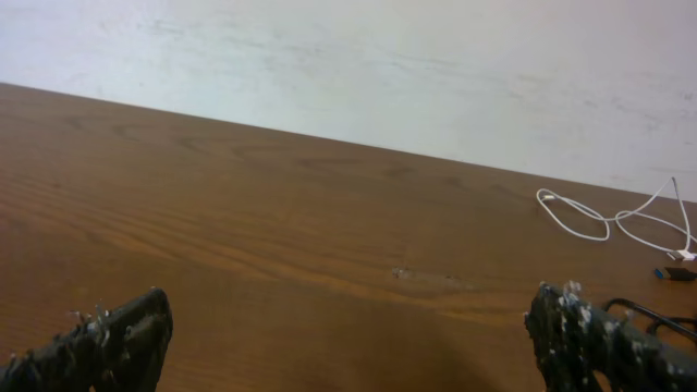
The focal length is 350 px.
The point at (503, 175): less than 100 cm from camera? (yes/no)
yes
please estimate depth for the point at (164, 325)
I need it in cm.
The camera is 9.1 cm from the point at (164, 325).
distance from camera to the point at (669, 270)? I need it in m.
Roughly 0.411 m.
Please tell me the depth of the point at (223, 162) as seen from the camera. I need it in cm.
It's roughly 51.0 cm from the lens.
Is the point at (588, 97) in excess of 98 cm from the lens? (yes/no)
no
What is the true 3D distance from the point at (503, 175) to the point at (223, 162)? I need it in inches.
The distance is about 17.4 in.
